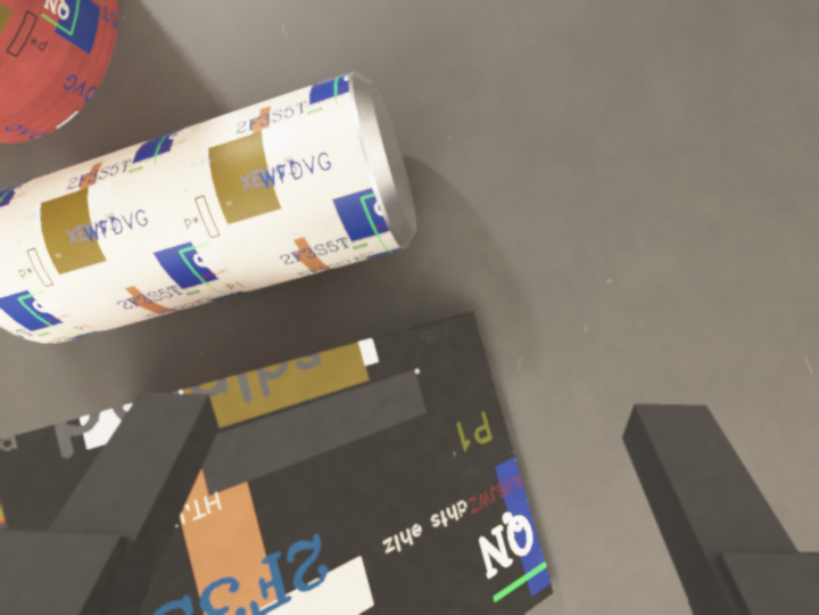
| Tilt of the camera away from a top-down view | 9 deg |
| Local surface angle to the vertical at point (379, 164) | 42 deg |
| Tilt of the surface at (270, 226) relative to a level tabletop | 34 deg |
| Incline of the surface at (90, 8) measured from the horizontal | 89 deg |
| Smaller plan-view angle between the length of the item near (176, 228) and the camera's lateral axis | 14 deg |
